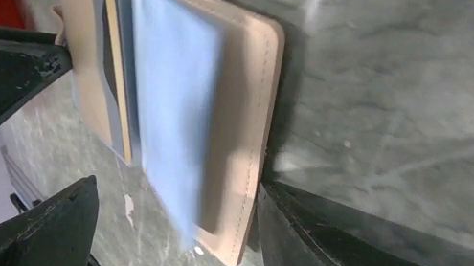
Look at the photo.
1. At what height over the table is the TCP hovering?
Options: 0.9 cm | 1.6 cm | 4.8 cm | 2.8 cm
2.8 cm
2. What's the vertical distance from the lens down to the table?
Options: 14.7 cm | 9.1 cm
9.1 cm
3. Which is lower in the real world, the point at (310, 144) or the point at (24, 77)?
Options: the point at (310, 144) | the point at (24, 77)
the point at (310, 144)
